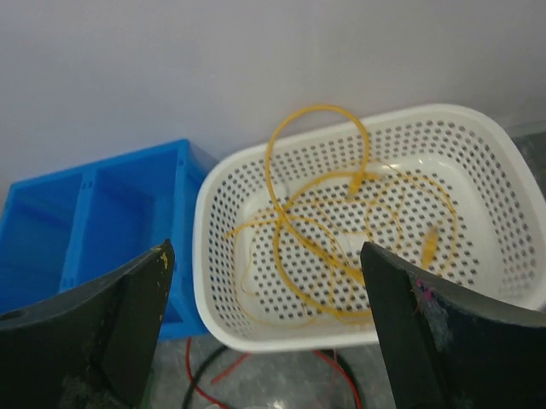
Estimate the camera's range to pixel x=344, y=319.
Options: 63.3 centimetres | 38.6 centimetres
38.6 centimetres
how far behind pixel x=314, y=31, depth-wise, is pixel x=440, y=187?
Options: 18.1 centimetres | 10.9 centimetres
10.9 centimetres
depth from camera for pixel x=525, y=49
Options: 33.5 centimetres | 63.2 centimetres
33.5 centimetres
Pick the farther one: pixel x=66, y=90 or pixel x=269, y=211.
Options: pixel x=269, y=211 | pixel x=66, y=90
pixel x=269, y=211
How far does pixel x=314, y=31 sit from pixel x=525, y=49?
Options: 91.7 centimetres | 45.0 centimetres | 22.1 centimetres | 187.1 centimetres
22.1 centimetres
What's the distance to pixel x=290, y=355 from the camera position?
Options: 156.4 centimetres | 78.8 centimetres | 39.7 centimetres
39.7 centimetres
